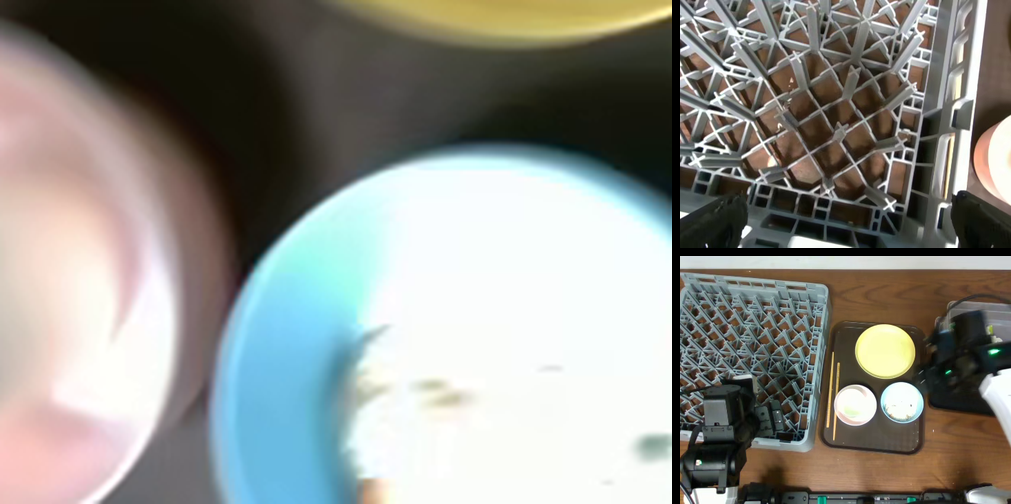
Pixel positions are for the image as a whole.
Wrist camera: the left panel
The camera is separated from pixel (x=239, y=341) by 0.244m.
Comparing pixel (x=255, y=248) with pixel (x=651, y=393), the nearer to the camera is pixel (x=651, y=393).
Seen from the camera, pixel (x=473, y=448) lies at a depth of 0.254m.
